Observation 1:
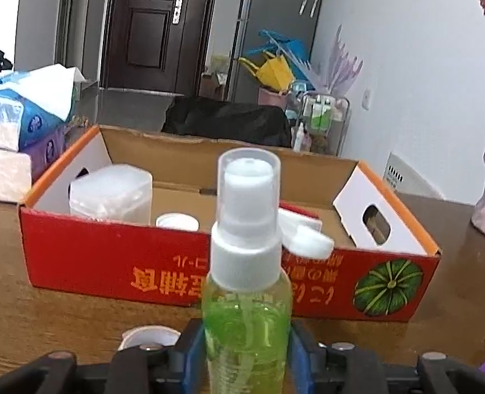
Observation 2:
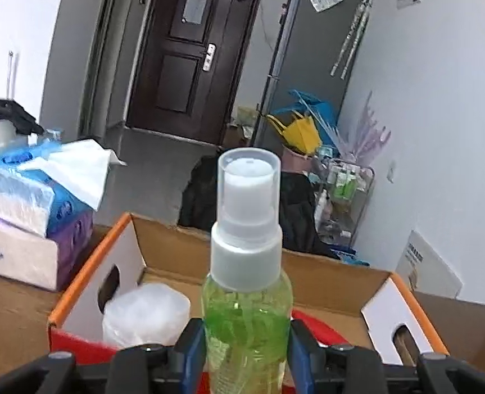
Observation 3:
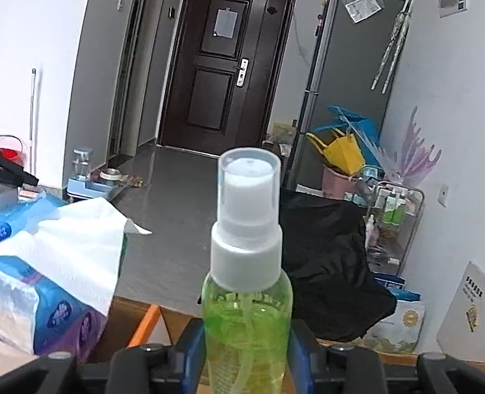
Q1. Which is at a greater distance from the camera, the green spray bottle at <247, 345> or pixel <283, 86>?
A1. Pixel <283, 86>.

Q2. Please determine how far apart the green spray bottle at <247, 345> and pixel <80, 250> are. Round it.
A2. Approximately 20 centimetres.

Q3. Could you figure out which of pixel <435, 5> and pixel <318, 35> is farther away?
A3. Pixel <318, 35>.

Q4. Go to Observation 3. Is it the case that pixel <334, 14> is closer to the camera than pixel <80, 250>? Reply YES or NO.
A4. NO.

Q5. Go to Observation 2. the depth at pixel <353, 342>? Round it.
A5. Approximately 45 centimetres.

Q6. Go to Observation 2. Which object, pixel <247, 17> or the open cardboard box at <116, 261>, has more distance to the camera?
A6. Pixel <247, 17>.

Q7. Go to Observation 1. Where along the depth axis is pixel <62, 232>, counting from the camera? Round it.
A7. Approximately 28 centimetres.

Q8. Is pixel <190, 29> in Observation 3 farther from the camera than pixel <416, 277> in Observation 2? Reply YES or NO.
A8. YES.

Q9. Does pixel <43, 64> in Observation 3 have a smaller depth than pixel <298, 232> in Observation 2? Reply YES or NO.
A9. NO.

